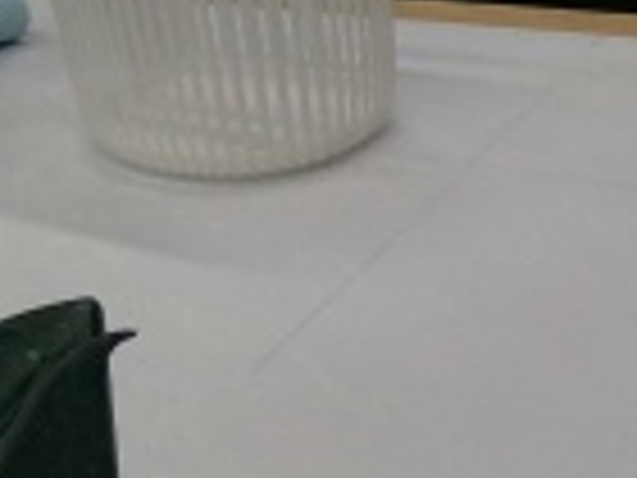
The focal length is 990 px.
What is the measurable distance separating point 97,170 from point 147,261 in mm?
81

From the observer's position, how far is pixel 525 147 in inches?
14.20

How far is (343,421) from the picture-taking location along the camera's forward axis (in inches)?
9.28

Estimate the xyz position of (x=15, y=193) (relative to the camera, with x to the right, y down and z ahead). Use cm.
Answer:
(-11.1, -1.6, 37.6)

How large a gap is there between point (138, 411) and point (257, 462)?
3.9 cm

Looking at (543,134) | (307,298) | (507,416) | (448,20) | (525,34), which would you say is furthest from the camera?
(448,20)

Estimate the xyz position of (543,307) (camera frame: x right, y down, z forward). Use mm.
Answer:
(62, 19, 268)

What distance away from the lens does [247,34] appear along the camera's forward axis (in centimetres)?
33.0

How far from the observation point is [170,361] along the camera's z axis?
0.27m

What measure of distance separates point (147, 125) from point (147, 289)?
81 mm

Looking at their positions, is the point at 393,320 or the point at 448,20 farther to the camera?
the point at 448,20

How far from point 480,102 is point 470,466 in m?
0.22

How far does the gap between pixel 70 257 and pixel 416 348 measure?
0.419 ft

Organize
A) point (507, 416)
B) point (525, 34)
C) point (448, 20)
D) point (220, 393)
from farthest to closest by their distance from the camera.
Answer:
point (448, 20)
point (525, 34)
point (220, 393)
point (507, 416)

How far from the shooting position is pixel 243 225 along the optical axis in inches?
13.08

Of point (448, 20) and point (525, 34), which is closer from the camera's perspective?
point (525, 34)

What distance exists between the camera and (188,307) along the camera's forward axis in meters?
0.29

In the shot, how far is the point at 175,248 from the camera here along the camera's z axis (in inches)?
12.79

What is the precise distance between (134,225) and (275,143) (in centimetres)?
5.6

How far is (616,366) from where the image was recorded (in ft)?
0.79

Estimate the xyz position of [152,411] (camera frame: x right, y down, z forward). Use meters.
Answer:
(-0.041, 0.044, 0.248)

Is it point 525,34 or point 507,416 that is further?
point 525,34

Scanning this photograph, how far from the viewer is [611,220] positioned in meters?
0.31
